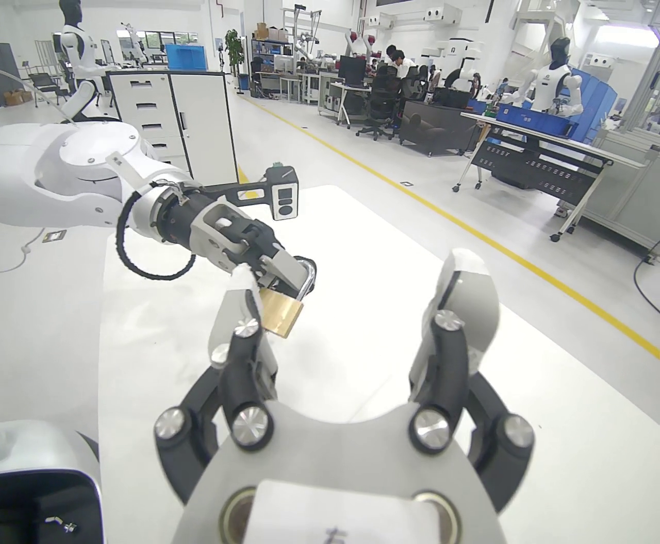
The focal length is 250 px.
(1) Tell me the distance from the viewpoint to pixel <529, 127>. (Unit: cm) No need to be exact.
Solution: 208 cm
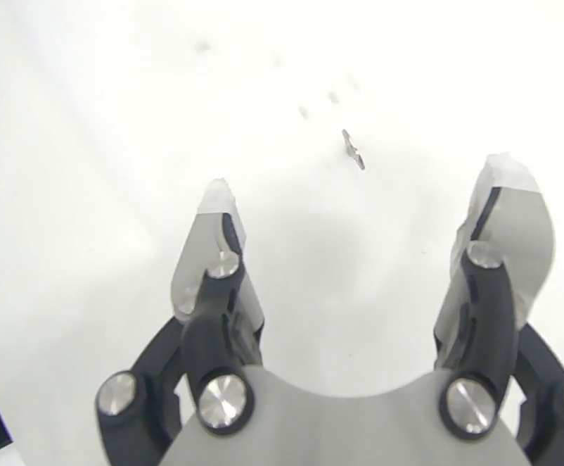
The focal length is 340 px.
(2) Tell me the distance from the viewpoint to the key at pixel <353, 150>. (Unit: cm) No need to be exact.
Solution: 16 cm
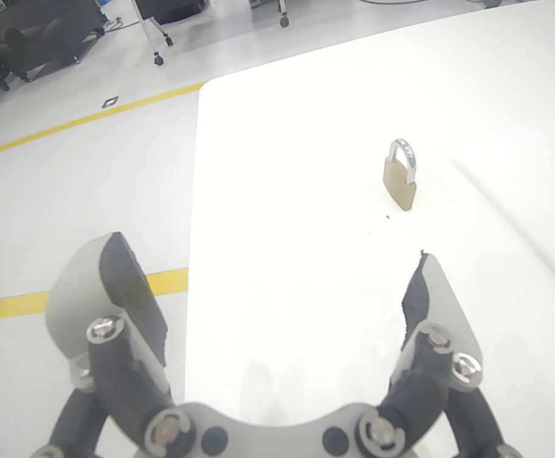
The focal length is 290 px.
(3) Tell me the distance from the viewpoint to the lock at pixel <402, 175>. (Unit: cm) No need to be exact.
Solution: 26 cm
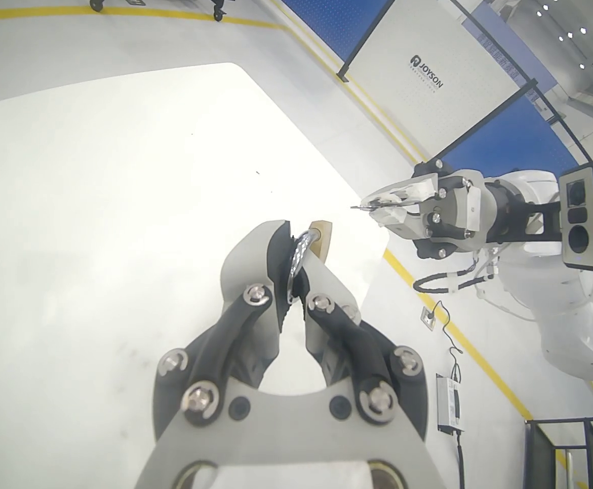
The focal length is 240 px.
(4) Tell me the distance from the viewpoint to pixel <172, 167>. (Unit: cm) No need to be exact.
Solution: 37 cm
